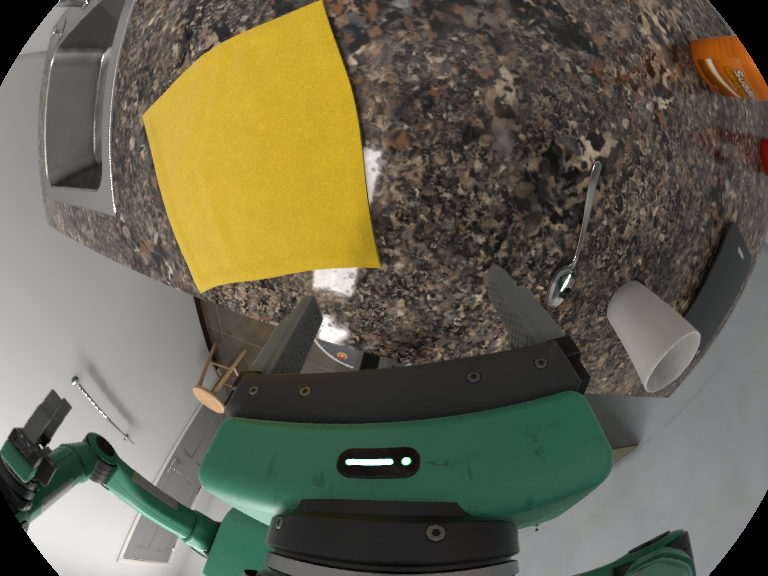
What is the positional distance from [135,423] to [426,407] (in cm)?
195.0

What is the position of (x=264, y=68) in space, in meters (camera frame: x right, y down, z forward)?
(-0.096, -0.176, 0.142)

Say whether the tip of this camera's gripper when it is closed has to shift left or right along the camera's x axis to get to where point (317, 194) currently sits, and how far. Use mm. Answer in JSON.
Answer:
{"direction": "left", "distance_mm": 64}

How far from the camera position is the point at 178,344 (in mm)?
1388

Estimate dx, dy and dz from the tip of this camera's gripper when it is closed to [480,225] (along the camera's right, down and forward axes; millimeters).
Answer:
(66, -55, 30)

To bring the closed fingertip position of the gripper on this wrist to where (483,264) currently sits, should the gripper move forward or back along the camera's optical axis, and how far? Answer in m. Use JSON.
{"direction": "forward", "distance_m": 0.047}

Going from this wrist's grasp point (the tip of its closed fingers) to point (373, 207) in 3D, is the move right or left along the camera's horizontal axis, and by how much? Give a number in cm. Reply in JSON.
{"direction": "left", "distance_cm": 1.9}

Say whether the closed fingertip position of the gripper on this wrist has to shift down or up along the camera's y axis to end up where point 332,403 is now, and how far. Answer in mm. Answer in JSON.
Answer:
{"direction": "down", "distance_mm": 28}

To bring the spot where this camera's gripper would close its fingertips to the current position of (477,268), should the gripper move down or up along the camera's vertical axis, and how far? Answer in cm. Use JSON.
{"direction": "up", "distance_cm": 2.1}

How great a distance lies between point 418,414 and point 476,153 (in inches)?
7.04

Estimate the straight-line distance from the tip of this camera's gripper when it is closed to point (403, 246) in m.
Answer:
0.063

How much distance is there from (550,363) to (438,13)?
22.6 centimetres

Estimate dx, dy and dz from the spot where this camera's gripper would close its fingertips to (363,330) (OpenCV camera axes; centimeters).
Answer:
(-3.2, 3.9, 10.2)

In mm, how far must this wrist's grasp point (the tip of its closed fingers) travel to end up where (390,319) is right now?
94

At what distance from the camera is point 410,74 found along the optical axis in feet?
0.467

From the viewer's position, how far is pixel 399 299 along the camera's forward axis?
0.241 m

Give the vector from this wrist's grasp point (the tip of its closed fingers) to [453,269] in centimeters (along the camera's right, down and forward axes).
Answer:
(4.9, -2.1, 5.4)

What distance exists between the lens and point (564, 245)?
0.190m

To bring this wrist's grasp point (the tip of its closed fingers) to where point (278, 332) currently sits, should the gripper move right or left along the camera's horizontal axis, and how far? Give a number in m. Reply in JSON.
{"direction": "left", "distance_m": 0.068}

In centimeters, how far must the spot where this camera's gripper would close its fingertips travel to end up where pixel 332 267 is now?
8.6
